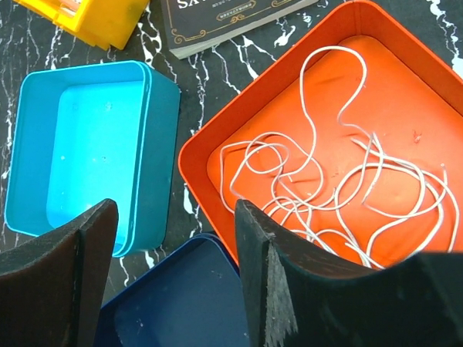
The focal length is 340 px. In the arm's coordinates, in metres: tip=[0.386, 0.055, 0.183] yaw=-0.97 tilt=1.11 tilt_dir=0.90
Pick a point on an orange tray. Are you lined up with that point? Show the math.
Orange tray: at (439, 125)
Spot straight below the gripper: (274, 211)
Gap right in the image ≈ 0.123 m
Gap up in the image ≈ 0.059 m
Image right, in the arm's axes = (cos(yaw), sin(yaw)) = (cos(-0.97), sin(-0.97)) = (0.565, -0.825)
Image up, in the arm's axes = (-sin(yaw), cos(yaw)) = (0.825, 0.565)
Move = gap right × image right + gap up × image up = 0.123 × (0.565, -0.825) + 0.059 × (0.825, 0.565) = (0.118, -0.068) m
Goal = tip + move = (0.386, 0.055) + (0.118, -0.068) = (0.504, -0.013) m
Distance to move = √(0.118² + (-0.068)²) = 0.136 m
Lined up (within 0.02 m)? 0.136 ≥ 0.02, so no
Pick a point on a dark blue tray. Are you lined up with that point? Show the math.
Dark blue tray: at (177, 309)
Spot straight below the gripper: (274, 211)
Gap right in the image ≈ -0.101 m
Gap up in the image ≈ -0.094 m
Image right, in the arm's axes = (cos(yaw), sin(yaw)) = (cos(-0.97), sin(-0.97)) = (0.565, -0.825)
Image up, in the arm's axes = (-sin(yaw), cos(yaw)) = (0.825, 0.565)
Move = gap right × image right + gap up × image up = -0.101 × (0.565, -0.825) + (-0.094) × (0.825, 0.565) = (-0.135, 0.030) m
Goal = tip + move = (0.386, 0.055) + (-0.135, 0.030) = (0.251, 0.085) m
Distance to move = √((-0.135)² + 0.030²) = 0.138 m
Lined up (within 0.02 m)? 0.138 ≥ 0.02, so no
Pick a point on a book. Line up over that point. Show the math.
Book: at (214, 7)
Spot straight below the gripper: (274, 211)
Gap right in the image ≈ -0.047 m
Gap up in the image ≈ 0.200 m
Image right, in the arm's axes = (cos(yaw), sin(yaw)) = (cos(-0.97), sin(-0.97)) = (0.565, -0.825)
Image up, in the arm's axes = (-sin(yaw), cos(yaw)) = (0.825, 0.565)
Move = gap right × image right + gap up × image up = -0.047 × (0.565, -0.825) + 0.200 × (0.825, 0.565) = (0.138, 0.152) m
Goal = tip + move = (0.386, 0.055) + (0.138, 0.152) = (0.524, 0.207) m
Distance to move = √(0.138² + 0.152²) = 0.205 m
Lined up already (within 0.02 m)? 0.205 ≥ 0.02, so no
